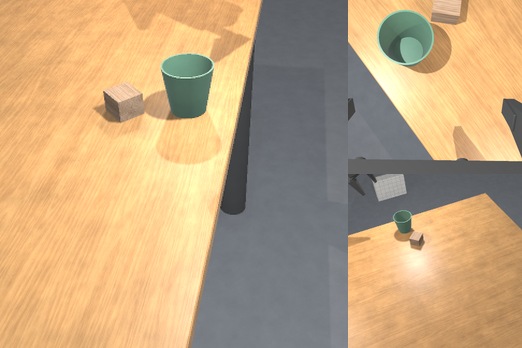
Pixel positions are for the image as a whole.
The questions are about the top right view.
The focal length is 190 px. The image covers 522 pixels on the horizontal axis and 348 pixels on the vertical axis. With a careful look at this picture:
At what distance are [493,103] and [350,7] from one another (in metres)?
0.352

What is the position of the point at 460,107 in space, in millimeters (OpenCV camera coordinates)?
(52, 43, 397)

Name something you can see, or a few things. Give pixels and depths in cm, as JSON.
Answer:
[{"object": "block", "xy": [446, 11], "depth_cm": 36.9}, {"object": "cup", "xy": [405, 37], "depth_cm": 39.7}]

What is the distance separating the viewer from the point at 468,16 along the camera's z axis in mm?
415

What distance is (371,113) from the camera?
1.131m

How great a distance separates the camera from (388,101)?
1144mm

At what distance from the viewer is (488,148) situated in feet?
1.293

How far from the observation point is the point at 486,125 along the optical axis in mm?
398

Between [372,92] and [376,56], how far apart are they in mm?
795

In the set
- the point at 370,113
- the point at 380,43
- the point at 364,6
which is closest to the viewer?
the point at 380,43

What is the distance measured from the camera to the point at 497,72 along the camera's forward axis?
0.409 meters

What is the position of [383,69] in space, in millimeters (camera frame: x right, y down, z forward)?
(-104, -35, 392)

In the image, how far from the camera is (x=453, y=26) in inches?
16.17

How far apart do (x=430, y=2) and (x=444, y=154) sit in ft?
1.039

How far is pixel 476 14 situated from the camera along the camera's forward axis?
16.43 inches

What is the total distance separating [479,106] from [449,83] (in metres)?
0.079

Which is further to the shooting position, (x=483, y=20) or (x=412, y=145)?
(x=412, y=145)
